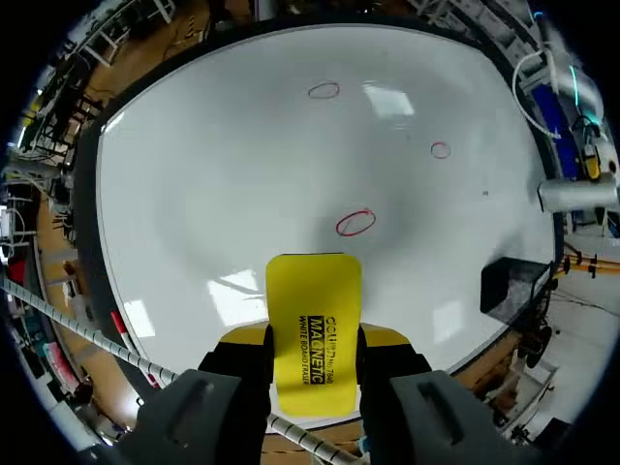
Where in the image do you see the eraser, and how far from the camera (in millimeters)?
[312, 294], 94 millimeters

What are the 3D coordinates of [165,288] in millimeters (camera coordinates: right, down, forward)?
(-179, 61, 191)

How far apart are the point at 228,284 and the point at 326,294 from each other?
0.142 meters

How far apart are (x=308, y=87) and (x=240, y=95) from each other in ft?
0.269

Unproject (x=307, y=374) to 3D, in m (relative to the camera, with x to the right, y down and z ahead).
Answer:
(-0.004, 0.070, 0.088)

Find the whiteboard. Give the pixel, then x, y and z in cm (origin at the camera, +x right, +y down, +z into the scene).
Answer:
[222, 174], at (-9.8, -6.6, 19.3)

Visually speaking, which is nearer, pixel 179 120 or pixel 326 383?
pixel 326 383

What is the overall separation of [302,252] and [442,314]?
194 millimetres

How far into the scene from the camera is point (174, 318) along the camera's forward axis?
0.192 metres

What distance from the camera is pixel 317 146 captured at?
19.7cm

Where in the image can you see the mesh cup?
(513,285)

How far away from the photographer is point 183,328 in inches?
7.61

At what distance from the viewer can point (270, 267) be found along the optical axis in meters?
0.096

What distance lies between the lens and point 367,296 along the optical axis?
20.4 cm

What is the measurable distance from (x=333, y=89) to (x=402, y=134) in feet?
0.319

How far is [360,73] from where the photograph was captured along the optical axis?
19.6cm

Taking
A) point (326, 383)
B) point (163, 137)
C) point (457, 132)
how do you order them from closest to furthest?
point (326, 383)
point (163, 137)
point (457, 132)

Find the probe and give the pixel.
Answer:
(573, 195)

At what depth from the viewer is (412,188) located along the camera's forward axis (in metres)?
0.204

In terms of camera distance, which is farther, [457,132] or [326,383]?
[457,132]

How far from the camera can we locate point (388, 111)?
7.87 inches
